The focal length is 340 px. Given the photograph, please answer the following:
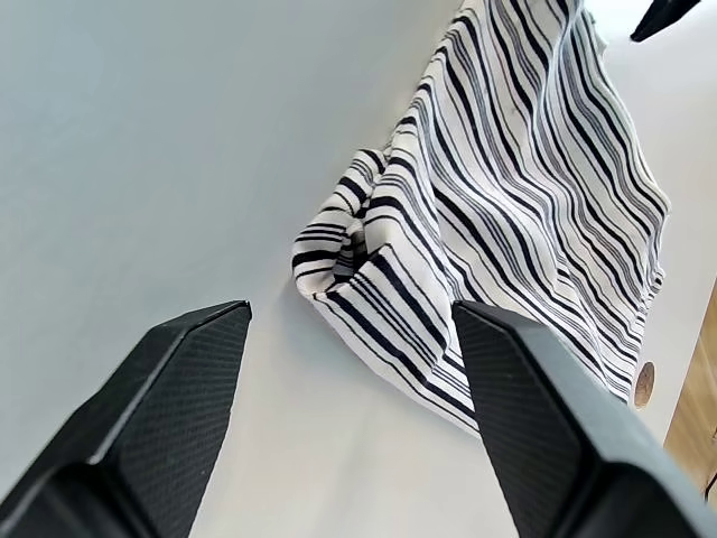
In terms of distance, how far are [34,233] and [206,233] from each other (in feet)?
0.148

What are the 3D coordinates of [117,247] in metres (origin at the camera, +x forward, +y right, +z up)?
(0.105, -0.074, 0.013)

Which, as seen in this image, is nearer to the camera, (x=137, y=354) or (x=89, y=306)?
(x=137, y=354)

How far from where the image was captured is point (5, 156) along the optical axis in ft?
0.299

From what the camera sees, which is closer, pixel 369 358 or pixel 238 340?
pixel 238 340

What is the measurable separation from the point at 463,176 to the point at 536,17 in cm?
9.3

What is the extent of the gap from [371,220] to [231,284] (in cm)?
5.5

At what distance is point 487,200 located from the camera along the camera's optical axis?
0.175 metres

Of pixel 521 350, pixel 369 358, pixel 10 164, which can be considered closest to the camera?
pixel 521 350

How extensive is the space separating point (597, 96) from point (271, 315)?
241 millimetres

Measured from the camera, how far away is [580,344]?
0.227 meters

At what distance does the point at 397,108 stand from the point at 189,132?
0.286 ft

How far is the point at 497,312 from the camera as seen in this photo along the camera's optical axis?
8.1cm

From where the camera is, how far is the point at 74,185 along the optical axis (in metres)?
0.099

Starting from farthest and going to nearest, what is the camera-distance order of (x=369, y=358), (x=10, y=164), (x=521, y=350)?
(x=369, y=358) > (x=10, y=164) > (x=521, y=350)

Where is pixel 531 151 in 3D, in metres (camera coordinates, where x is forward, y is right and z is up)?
(0.194, 0.099, 0.078)

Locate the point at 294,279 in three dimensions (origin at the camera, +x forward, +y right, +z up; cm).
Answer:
(12.9, -2.4, 0.3)

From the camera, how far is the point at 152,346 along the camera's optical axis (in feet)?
0.215

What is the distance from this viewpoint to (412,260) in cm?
12.8

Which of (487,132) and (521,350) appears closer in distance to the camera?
(521,350)

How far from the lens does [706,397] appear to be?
1.485ft

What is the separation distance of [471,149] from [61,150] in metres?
0.163

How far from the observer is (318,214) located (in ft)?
0.419
